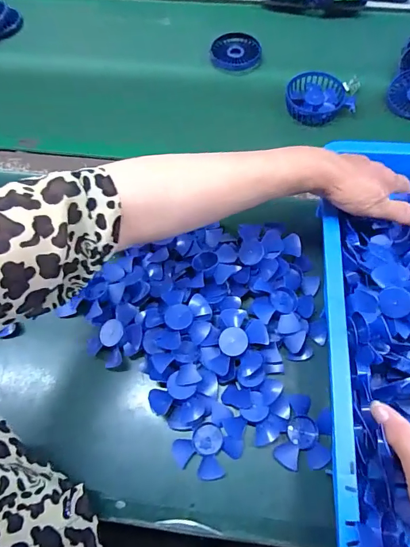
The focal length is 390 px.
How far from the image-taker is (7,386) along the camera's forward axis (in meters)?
0.45

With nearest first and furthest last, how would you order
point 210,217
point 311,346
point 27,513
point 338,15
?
point 27,513 < point 210,217 < point 311,346 < point 338,15

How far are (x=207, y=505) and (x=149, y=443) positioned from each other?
0.09 metres

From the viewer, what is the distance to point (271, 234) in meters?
0.45

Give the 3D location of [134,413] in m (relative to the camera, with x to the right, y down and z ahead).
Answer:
(-0.078, 0.158, 0.453)

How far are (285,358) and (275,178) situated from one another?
0.671 feet

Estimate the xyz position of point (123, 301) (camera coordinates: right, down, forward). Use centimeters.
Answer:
(-9.4, 3.2, 46.4)

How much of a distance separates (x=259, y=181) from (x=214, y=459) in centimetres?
28.4

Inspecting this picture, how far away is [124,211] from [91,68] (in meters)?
0.47

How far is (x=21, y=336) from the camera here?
476 millimetres

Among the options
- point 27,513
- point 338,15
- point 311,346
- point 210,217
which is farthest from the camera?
point 338,15

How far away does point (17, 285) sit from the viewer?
29.6 cm

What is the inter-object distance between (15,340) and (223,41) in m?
0.58

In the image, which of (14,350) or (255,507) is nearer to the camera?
(255,507)

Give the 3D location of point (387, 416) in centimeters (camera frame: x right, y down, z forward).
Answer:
(16.2, 12.6, 34.0)

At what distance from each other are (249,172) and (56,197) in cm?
17.0

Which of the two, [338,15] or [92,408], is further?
[338,15]

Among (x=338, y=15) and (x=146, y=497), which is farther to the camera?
(x=338, y=15)

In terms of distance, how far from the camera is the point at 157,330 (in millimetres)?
446

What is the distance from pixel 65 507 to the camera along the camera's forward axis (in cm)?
33.2

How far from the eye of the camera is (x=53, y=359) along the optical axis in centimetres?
47.4

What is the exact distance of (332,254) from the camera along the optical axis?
411mm

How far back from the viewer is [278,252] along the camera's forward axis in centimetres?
45.4
